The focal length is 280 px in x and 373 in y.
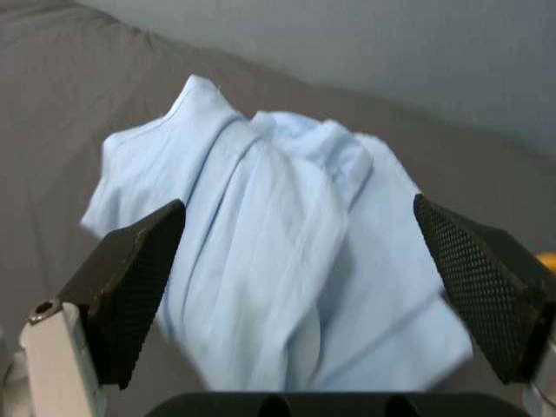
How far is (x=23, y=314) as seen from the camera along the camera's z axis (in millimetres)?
291

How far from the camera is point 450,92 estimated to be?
1.361 feet

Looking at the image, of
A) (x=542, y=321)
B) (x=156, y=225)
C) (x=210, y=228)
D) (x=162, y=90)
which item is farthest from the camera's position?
(x=162, y=90)

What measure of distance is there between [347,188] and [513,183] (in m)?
0.271

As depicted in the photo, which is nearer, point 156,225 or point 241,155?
point 156,225

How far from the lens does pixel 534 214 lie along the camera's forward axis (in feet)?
1.116

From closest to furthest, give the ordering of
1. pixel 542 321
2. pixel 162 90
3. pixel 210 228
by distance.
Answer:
pixel 542 321 → pixel 210 228 → pixel 162 90

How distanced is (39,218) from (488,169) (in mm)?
603

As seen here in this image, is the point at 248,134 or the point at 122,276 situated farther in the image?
the point at 248,134

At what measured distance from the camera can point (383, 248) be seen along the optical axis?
25.2 centimetres

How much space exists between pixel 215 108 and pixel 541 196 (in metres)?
0.411

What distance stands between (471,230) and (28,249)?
440mm

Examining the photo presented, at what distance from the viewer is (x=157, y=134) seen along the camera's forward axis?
265 millimetres

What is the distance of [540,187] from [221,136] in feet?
1.353

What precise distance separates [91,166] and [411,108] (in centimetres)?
49.7

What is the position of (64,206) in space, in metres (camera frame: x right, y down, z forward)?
(-0.281, -0.004, 0.371)

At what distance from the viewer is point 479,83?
392 millimetres

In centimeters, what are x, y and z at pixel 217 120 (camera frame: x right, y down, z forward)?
(-5.4, -6.3, 26.2)

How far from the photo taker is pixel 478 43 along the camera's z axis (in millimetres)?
372

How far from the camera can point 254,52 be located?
1.788 feet

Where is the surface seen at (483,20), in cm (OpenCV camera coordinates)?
(26.8, -18.4, 35.9)

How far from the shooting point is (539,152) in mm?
395

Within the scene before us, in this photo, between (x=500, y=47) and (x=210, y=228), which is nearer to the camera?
(x=210, y=228)
